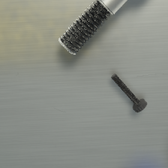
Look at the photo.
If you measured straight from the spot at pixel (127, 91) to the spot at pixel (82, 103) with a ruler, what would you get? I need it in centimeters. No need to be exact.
5 centimeters

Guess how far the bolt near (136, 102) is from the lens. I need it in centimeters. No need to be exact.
25 centimeters

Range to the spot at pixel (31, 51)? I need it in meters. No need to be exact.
0.25 meters

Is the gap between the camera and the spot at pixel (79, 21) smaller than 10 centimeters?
no

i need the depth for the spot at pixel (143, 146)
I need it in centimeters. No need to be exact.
27 centimeters

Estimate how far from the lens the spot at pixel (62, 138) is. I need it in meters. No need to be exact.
0.27 meters

